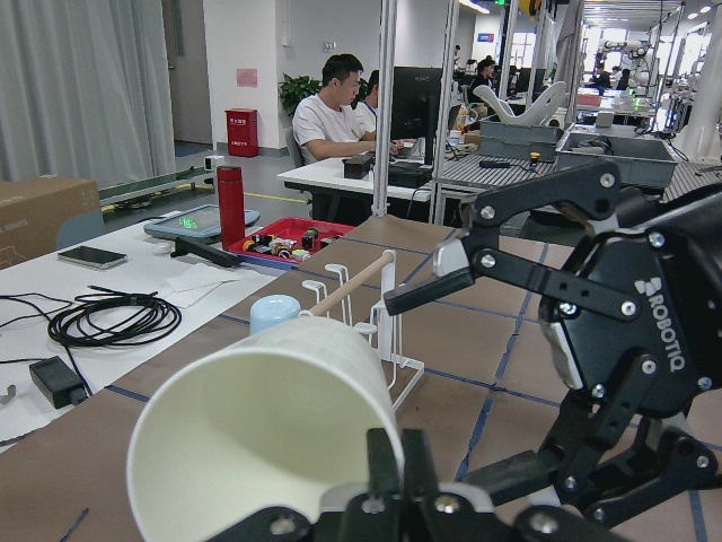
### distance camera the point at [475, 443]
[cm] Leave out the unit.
64

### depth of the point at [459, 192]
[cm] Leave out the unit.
197

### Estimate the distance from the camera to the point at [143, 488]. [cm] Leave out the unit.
15

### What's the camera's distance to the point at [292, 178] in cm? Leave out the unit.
229

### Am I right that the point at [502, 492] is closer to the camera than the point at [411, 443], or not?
No.

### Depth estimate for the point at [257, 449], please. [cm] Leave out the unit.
20

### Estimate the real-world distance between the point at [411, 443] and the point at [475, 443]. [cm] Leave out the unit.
53

